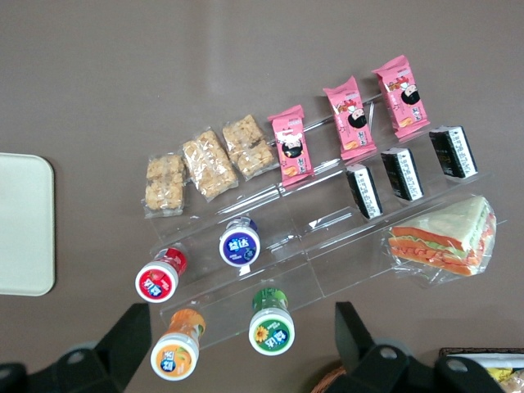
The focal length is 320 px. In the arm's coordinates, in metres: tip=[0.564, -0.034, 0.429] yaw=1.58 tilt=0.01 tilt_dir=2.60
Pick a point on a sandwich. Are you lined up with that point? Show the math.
Sandwich: at (450, 239)
Going straight down, the gripper lands at: (260, 197)
Offset right in the image ≈ 0.221 m
Offset up in the image ≈ -0.024 m
Image right, in the arm's axes = (cos(yaw), sin(yaw)) = (cos(1.58), sin(1.58)) = (-0.009, 1.000)
Image up, in the arm's axes = (-sin(yaw), cos(yaw)) = (-1.000, -0.009)
Move = offset right × image right + offset up × image up = 0.221 × (-0.009, 1.000) + (-0.024) × (-1.000, -0.009) = (0.022, 0.221) m
Goal = tip + move = (0.564, -0.034) + (0.022, 0.221) = (0.586, 0.187) m
Length of the move = √(0.022² + 0.221²) = 0.222 m
Lined up (within 0.02 m)? 0.222 ≥ 0.02, so no
